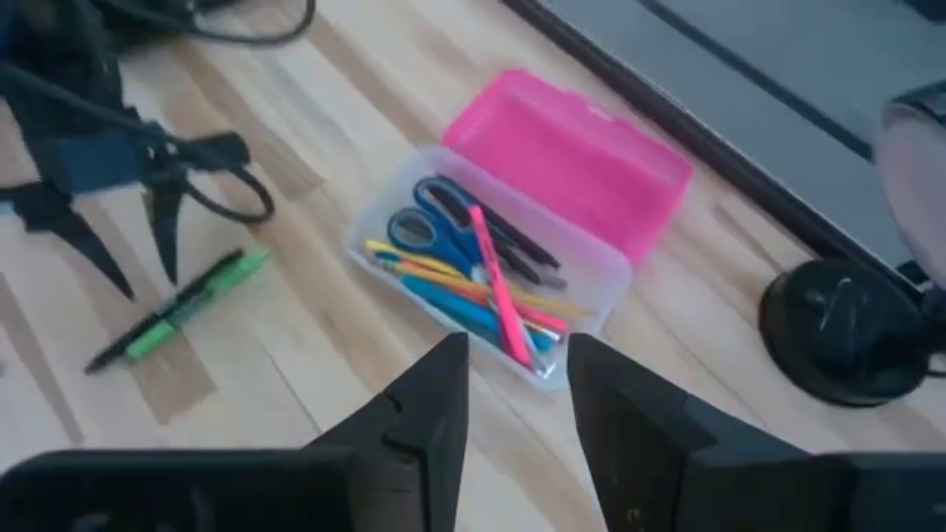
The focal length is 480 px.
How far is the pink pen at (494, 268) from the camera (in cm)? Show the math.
Actual size ≈ 13.8 cm
Edge pixels: (476, 206), (521, 362)
Size in the image = sqrt((521 - 476)^2 + (362 - 206)^2) = 162 px
Depth = focal length * actual size / size in the image = 480 * 13.8 / 162 = 40.9 cm
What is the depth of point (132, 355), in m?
0.369
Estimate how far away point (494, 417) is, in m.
0.372
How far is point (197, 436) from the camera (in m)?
0.352
